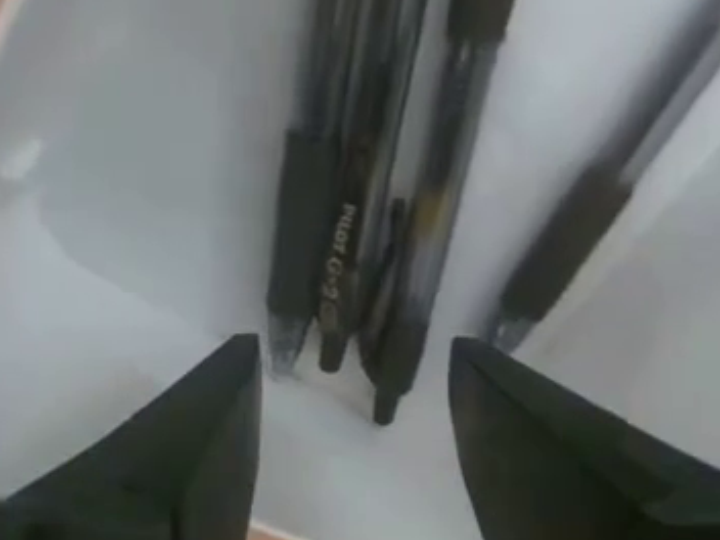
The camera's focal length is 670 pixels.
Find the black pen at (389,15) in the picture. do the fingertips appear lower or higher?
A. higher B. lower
B
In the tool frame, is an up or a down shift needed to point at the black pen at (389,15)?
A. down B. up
B
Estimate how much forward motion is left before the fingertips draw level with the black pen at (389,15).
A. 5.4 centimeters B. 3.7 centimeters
B
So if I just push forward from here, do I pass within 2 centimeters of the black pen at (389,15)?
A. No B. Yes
A
